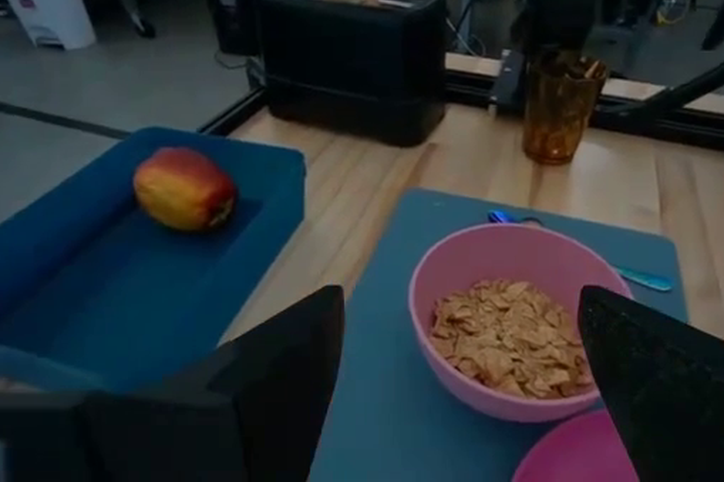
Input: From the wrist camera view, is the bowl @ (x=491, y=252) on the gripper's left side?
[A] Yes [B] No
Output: [B] No
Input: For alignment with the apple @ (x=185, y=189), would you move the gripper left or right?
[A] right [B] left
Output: [B] left
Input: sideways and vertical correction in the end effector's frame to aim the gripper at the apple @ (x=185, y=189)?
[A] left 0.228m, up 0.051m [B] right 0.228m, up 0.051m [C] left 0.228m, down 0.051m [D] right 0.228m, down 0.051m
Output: [C] left 0.228m, down 0.051m
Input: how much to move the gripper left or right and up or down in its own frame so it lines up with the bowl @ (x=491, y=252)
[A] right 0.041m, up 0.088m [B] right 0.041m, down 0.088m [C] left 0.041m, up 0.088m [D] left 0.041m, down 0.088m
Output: [B] right 0.041m, down 0.088m
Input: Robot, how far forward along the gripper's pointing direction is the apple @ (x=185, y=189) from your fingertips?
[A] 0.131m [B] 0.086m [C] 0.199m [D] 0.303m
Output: [D] 0.303m
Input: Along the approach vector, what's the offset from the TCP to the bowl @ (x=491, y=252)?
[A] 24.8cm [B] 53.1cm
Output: [A] 24.8cm
